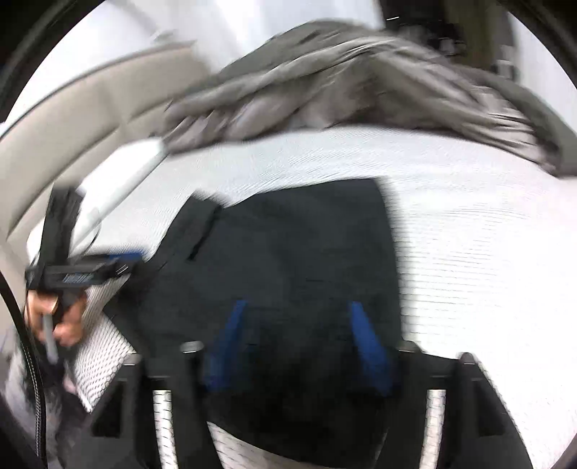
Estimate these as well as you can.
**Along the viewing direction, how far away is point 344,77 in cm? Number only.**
46.8

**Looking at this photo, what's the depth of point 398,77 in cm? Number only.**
40.8

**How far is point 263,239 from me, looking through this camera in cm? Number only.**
24.1

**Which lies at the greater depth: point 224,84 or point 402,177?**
point 224,84

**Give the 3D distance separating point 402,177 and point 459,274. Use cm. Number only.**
20.5

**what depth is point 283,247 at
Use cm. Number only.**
22.8

